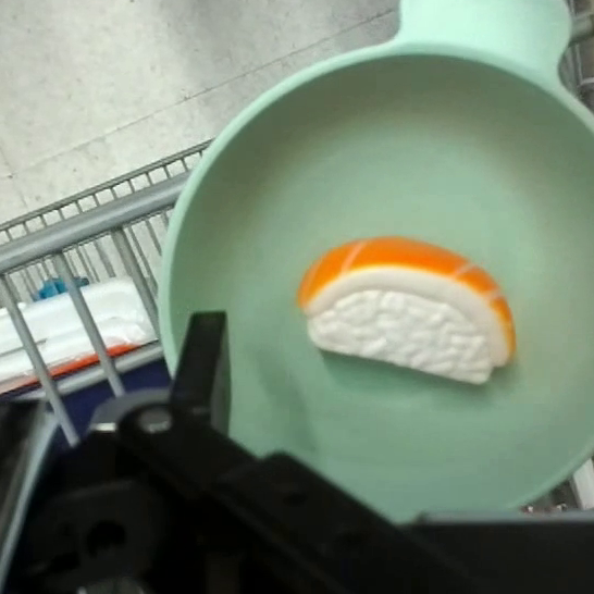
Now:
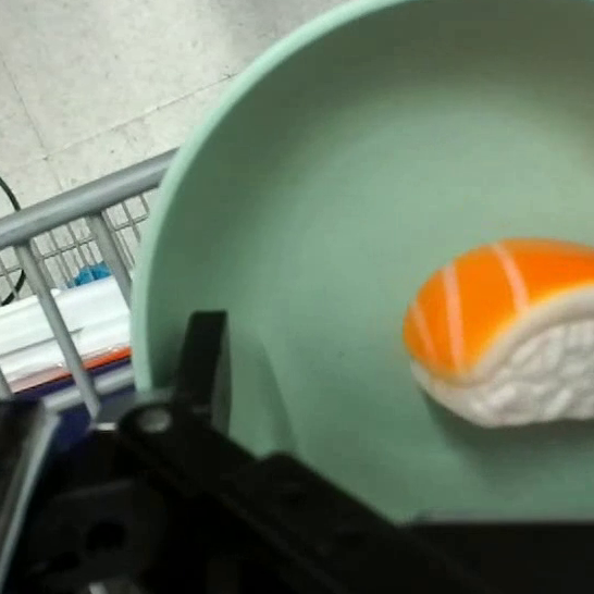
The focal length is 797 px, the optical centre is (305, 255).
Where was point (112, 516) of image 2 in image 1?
on the gripper
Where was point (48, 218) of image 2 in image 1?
[24, 253]
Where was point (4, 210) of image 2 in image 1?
out of view
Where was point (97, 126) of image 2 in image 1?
[60, 146]
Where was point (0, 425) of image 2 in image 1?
on the gripper
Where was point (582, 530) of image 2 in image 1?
on the gripper
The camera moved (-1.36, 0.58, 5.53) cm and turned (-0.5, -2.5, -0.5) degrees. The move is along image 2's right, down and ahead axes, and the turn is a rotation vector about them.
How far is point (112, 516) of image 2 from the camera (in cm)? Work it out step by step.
In image 1: it moves with the camera, so can't triangulate
Depth by eye ≈ 11.2 cm
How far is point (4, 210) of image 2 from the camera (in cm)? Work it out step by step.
In image 1: out of view, so can't triangulate
Depth by eye ≈ 91.2 cm
